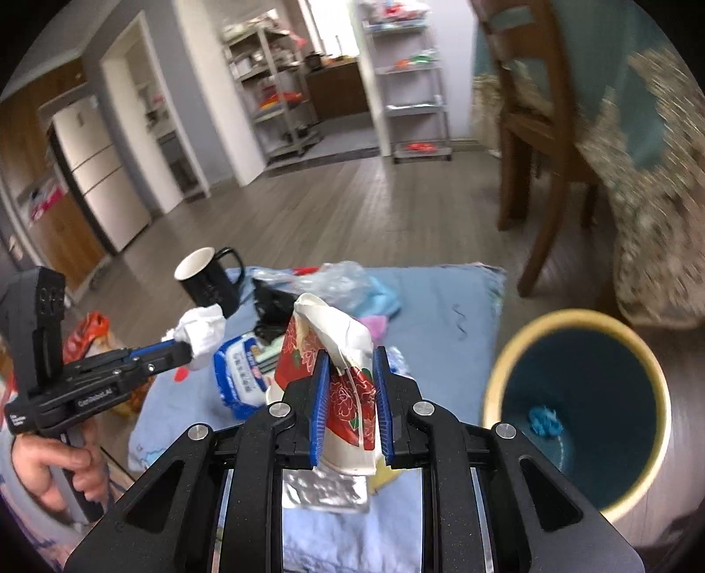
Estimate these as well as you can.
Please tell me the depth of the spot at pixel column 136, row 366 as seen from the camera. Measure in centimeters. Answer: approx. 13.3 cm
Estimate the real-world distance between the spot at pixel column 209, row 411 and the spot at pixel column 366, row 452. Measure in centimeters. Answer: approx. 30.9 cm
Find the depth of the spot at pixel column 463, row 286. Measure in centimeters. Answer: approx. 36.4 cm
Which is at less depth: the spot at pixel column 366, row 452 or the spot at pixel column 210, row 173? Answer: the spot at pixel column 366, row 452
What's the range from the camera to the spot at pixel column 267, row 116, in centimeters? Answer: approx. 183.3 cm
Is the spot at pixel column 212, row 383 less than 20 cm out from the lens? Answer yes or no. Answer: no
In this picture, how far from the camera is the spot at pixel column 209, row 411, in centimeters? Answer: approx. 31.2 cm
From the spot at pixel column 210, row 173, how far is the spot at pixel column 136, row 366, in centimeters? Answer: approx. 231.1 cm
